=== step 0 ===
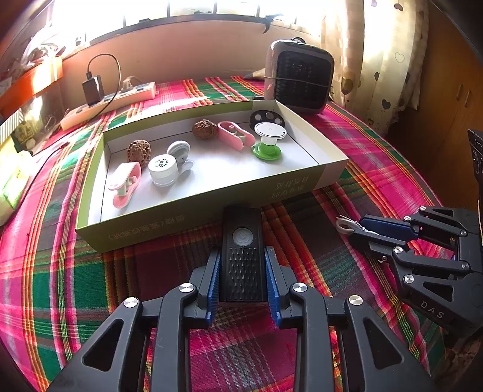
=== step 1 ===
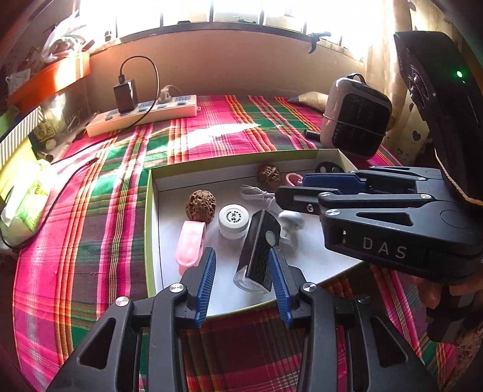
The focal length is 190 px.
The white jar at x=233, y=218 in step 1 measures 1.0 inches across.
